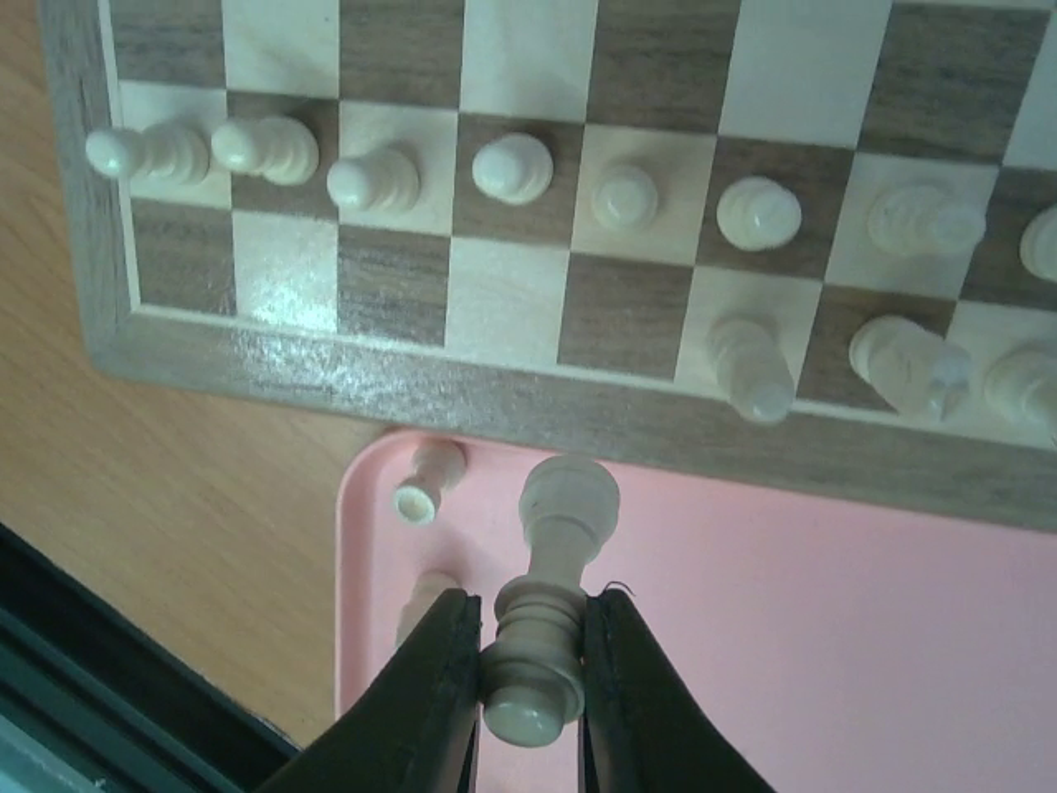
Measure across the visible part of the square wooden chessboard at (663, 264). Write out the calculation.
Actual size ~ 24.7 cm
Edge pixels: (75, 264), (1019, 264)
Apparent size = 1019 - 75 = 944 px
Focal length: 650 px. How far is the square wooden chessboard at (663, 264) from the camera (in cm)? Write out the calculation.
Distance from the camera = focal length * actual size / apparent size = 650 * 24.7 / 944 = 17.0 cm
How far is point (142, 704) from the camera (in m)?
0.281
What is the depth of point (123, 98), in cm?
16.8
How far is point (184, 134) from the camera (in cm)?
16.5
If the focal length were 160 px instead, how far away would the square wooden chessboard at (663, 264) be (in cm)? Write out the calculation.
Distance from the camera = focal length * actual size / apparent size = 160 * 24.7 / 944 = 4.2 cm
